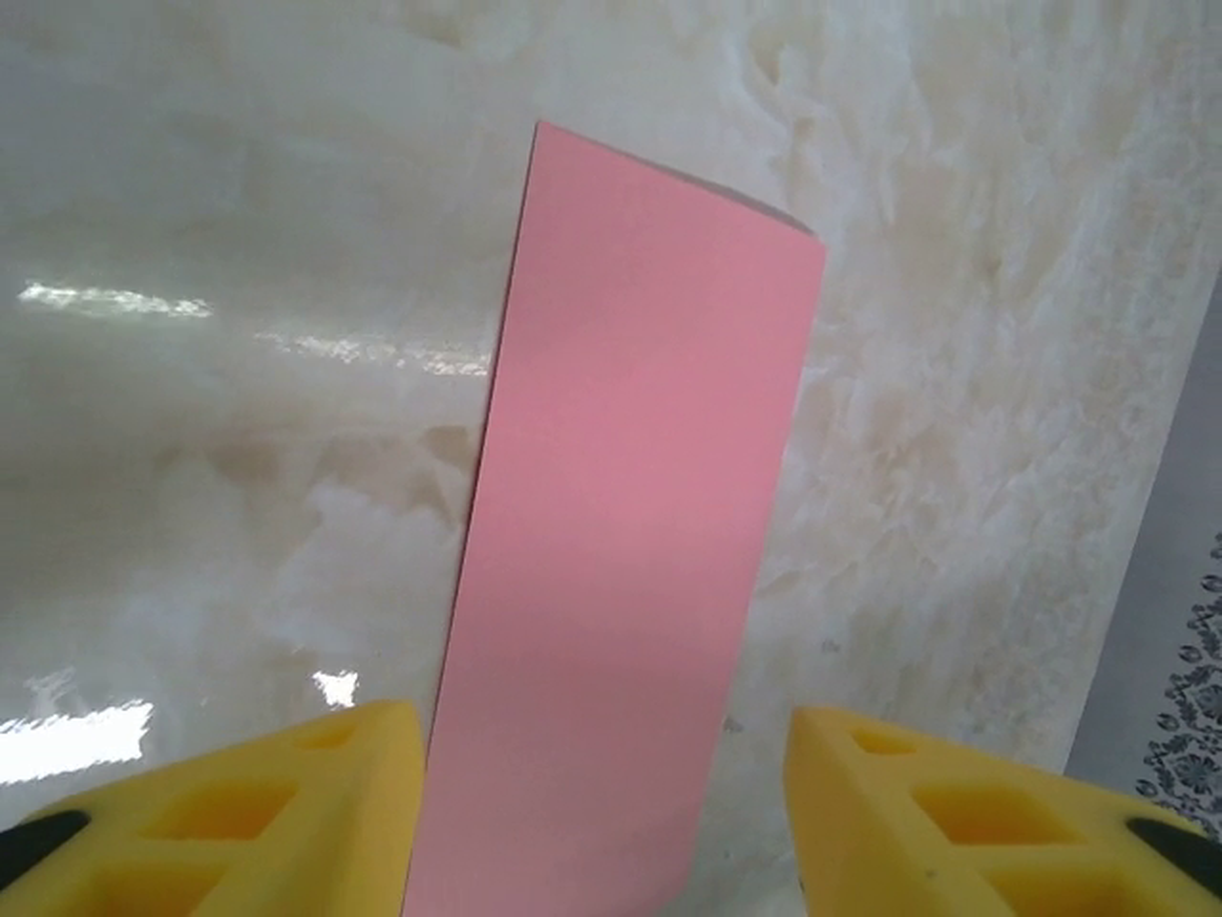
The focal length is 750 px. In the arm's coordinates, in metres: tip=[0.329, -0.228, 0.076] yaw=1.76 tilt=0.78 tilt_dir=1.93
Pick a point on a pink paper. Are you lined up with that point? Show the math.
Pink paper: pixel (659, 314)
Where the gripper would land if it went straight down: (364, 571)
Offset right in the picture: about 0.075 m
Offset up in the picture: about 0.040 m
Picture right, in the arm's axes = (cos(yaw), sin(yaw)) = (cos(1.76), sin(1.76)) = (-0.188, 0.982)
Picture up, in the arm's axes = (-sin(yaw), cos(yaw)) = (-0.982, -0.188)
Move = offset right * picture right + offset up * picture up = 0.075 * (-0.188, 0.982) + 0.040 * (-0.982, -0.188) = (-0.053, 0.066) m
New position = tip + move = (0.329, -0.228) + (-0.053, 0.066) = (0.276, -0.162) m
Distance to move = sqrt((-0.053)^2 + 0.066^2) = 0.085 m
Lined up (within 0.02 m)? 0.085 >= 0.02, so no
